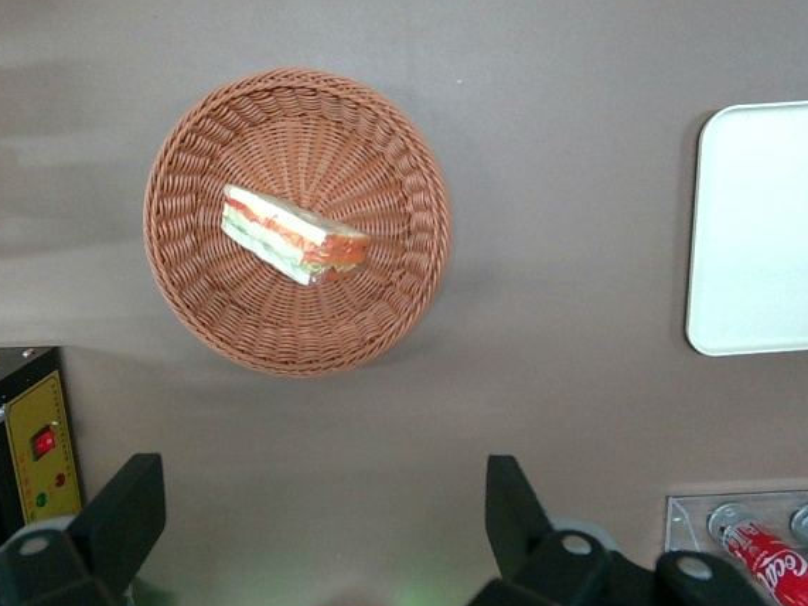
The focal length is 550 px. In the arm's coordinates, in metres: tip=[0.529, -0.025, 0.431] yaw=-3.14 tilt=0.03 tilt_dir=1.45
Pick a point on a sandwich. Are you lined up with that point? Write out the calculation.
Sandwich: pixel (292, 234)
Where the gripper would land: (357, 261)
Gap right in the picture: about -0.054 m
Gap up in the picture: about 0.038 m
Picture right, in the arm's axes = (cos(yaw), sin(yaw)) = (cos(-3.14), sin(-3.14)) = (-1.000, -0.002)
Picture up, in the arm's axes = (-sin(yaw), cos(yaw)) = (0.002, -1.000)
Move = gap right * picture right + gap up * picture up = -0.054 * (-1.000, -0.002) + 0.038 * (0.002, -1.000) = (0.054, -0.038) m
New position = tip + move = (0.529, -0.025) + (0.054, -0.038) = (0.583, -0.063) m
Length of the move = sqrt(0.054^2 + (-0.038)^2) = 0.066 m
Lined up (within 0.02 m)? 0.066 >= 0.02, so no
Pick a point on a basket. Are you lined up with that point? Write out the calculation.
Basket: pixel (195, 295)
Where the gripper would land: (357, 261)
Gap right in the picture: about -0.164 m
Gap up in the picture: about -0.031 m
Picture right, in the arm's axes = (cos(yaw), sin(yaw)) = (cos(-3.14), sin(-3.14)) = (-1.000, -0.002)
Picture up, in the arm's axes = (-sin(yaw), cos(yaw)) = (0.002, -1.000)
Move = gap right * picture right + gap up * picture up = -0.164 * (-1.000, -0.002) + (-0.031) * (0.002, -1.000) = (0.164, 0.031) m
New position = tip + move = (0.529, -0.025) + (0.164, 0.031) = (0.693, 0.006) m
Length of the move = sqrt(0.164^2 + 0.031^2) = 0.167 m
Lined up (within 0.02 m)? 0.167 >= 0.02, so no
